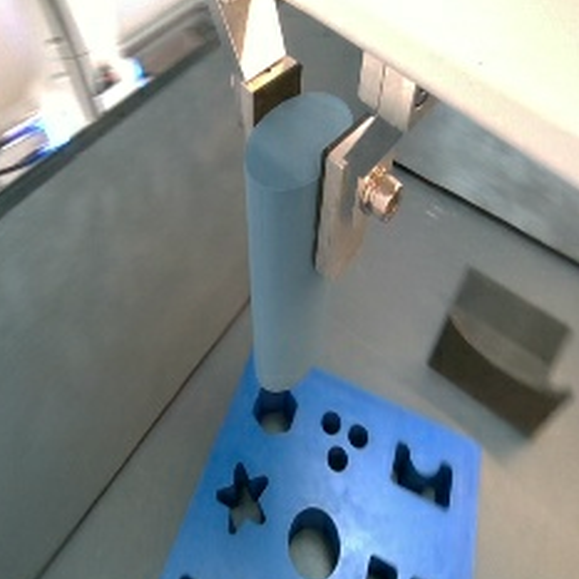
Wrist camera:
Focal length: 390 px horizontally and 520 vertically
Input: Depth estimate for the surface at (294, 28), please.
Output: 21.7 in
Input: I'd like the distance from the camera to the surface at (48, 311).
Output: 13.8 in
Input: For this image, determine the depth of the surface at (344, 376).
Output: 17.7 in
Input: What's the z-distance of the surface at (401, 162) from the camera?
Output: 24.5 in
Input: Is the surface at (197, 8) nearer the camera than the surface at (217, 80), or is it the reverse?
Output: the surface at (217, 80)
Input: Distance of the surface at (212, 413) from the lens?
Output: 16.7 in
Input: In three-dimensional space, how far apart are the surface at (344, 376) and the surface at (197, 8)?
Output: 34.0 in
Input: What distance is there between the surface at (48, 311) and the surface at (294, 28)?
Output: 16.6 in
